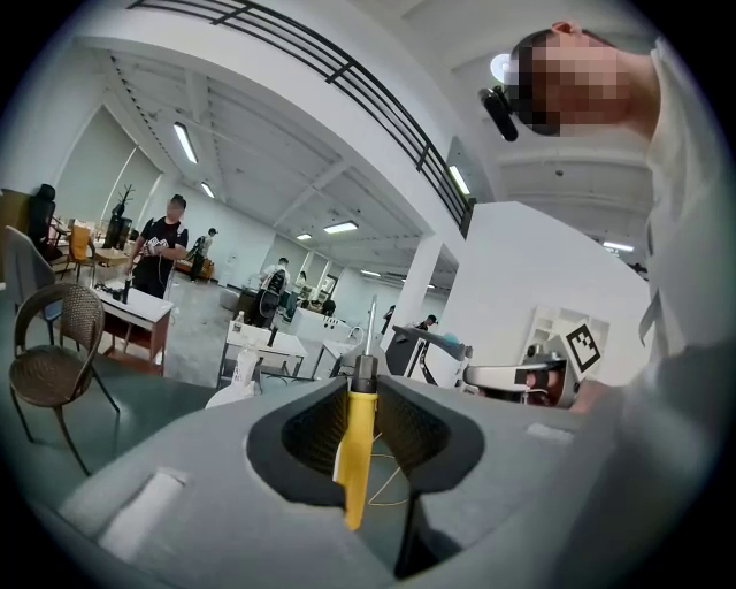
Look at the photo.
So how far away from us is the surface at (x=222, y=358) in this picture in m? No need to be exact.
1.1m

what depth is the surface at (x=228, y=273) at
In m, please. No need to be exact.
4.6m

is the surface at (x=480, y=299) behind the surface at (x=385, y=300) depth-wise
No

Depth ordering question: the surface at (x=415, y=201) in front of the surface at (x=345, y=283) relative to the camera?
Yes

Tell me how far into the scene the surface at (x=477, y=277) sits, measured from the camera. In m, please. No need to be exact.
2.6m

